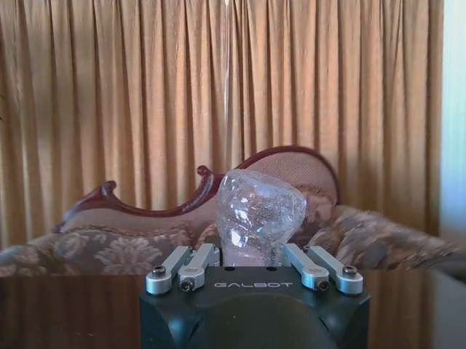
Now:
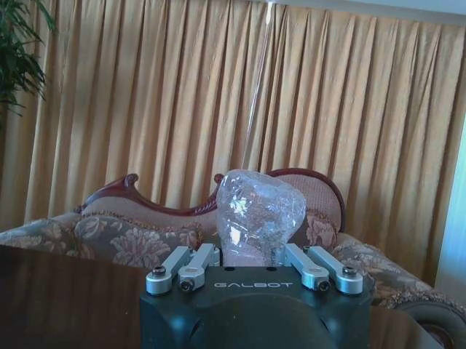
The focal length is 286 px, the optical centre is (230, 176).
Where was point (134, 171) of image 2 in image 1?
[112, 179]
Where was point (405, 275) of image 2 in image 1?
[415, 234]
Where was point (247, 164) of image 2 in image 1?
[230, 151]
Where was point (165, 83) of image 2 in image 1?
[130, 82]
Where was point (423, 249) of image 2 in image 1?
[421, 207]
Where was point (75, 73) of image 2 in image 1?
[31, 86]
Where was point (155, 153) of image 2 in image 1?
[132, 156]
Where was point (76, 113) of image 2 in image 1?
[39, 128]
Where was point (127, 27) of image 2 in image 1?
[79, 28]
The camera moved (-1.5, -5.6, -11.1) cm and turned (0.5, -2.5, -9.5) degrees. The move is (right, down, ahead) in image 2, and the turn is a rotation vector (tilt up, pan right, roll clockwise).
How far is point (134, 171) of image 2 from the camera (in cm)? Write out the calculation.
Match in image 1: (112, 179)
Lens distortion: small
With the camera's turn undone = (112, 179) rotated by (-0.5, 2.5, 9.5) degrees = (127, 163)
Parallax in y = 163 − 171 = -8 px, too small to triangulate
Estimated depth ≈ 236.6 cm
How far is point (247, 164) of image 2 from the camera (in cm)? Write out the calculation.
Match in image 1: (230, 151)
Lens distortion: small
With the camera's turn undone = (230, 151) rotated by (-0.5, 2.5, 9.5) degrees = (246, 155)
Parallax in y = 155 − 164 = -9 px, too small to triangulate
Estimated depth ≈ 227.4 cm
